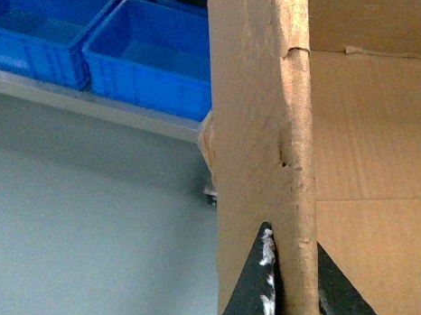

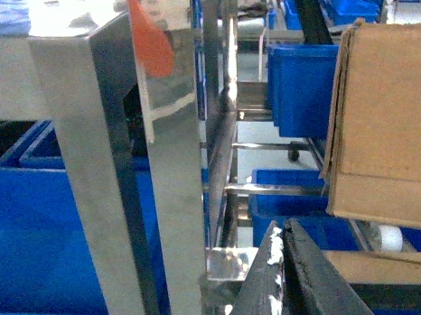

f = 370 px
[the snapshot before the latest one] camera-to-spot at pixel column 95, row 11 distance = 123 centimetres.
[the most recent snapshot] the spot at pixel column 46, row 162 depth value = 82 centimetres.
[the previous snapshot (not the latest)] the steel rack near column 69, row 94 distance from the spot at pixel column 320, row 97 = 95 centimetres.
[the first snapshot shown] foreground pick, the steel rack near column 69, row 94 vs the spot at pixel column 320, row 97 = The spot at pixel column 320, row 97.
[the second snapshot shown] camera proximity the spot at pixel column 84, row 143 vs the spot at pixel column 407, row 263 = The spot at pixel column 84, row 143.
